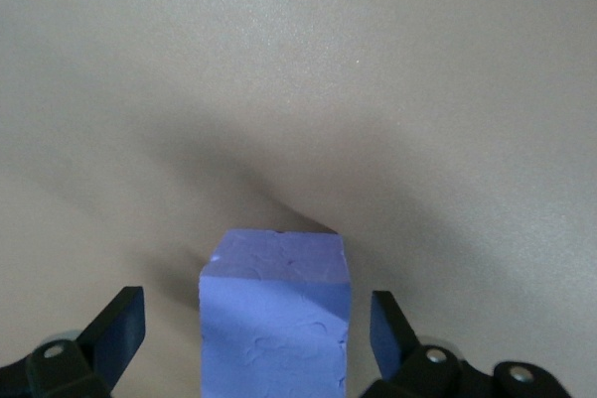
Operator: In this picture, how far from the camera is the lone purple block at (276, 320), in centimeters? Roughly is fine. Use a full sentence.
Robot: The range from the camera to the lone purple block at (276, 320) is 15 centimeters.
